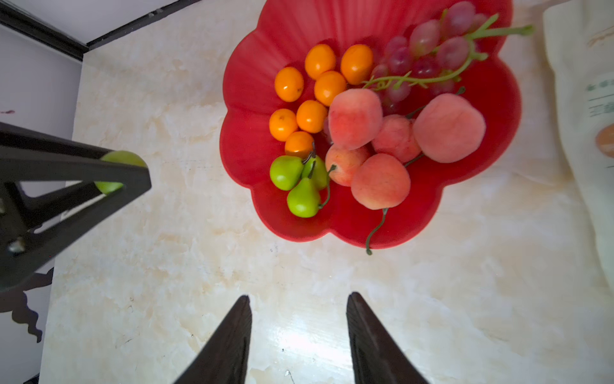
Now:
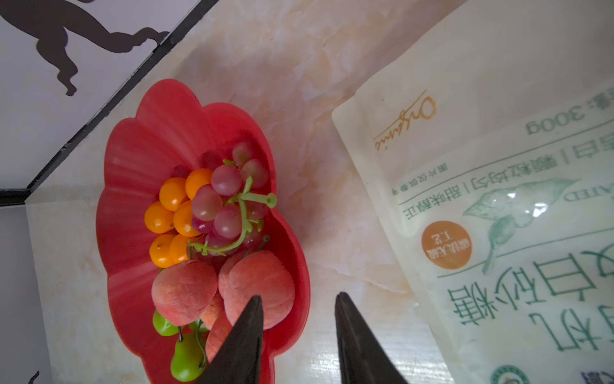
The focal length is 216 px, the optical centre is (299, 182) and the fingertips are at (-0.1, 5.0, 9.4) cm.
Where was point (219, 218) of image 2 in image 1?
[445, 46]
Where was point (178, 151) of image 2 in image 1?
[338, 25]
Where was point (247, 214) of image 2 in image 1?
[475, 49]
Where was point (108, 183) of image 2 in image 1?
[259, 25]
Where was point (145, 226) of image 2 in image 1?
[273, 83]
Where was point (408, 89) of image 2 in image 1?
out of view
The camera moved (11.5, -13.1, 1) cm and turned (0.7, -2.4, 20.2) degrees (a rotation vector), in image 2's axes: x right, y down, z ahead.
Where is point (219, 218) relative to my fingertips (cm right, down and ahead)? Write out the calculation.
Same point in image 1: (445, 46)
Lens distortion: small
Without the rotation = (445, 46) rotated by (-0.7, 2.4, -20.2) degrees = (400, 2)
Parallax in y = 2 − 218 = -216 px
Pixels from centre = 2 − 182 = -180 px
Depth = (focal length × move down − pixels from centre × move ahead) ÷ parallax = (216 × (-13.1) − (-180) × 1) ÷ (-216) = (-2829.6 − (-180)) ÷ (-216) = -2649.6 ÷ (-216) = 12.3 cm
Right of the camera ≈ -4.5 cm
Down from the camera ≈ 1.9 cm
From the fingertips = (right, down, depth) − fingertips = (-4.5, 1.9, 12.3) − (-0.1, 5.0, 9.4) = (-4.4, -3.1, 2.9) cm
Would closing now pinch that exact spot? no
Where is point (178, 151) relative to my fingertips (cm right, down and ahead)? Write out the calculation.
Same point in image 1: (338, 25)
Lens distortion: small
Without the rotation = (338, 25) rotated by (-0.7, 2.4, -20.2) degrees = (291, 23)
Parallax in y = 23 − 151 = -128 px
Pixels from centre = 23 − 182 = -159 px
Depth = (focal length × move down − pixels from centre × move ahead) ÷ parallax = (216 × (-13.1) − (-159) × 1) ÷ (-128) = (-2829.6 − (-159)) ÷ (-128) = -2670.6 ÷ (-128) = 20.9 cm
Right of the camera ≈ -11.7 cm
Down from the camera ≈ -2.8 cm
From the fingertips = (right, down, depth) − fingertips = (-11.7, -2.8, 20.9) − (-0.1, 5.0, 9.4) = (-11.6, -7.8, 11.5) cm
Would closing now pinch that exact spot? no
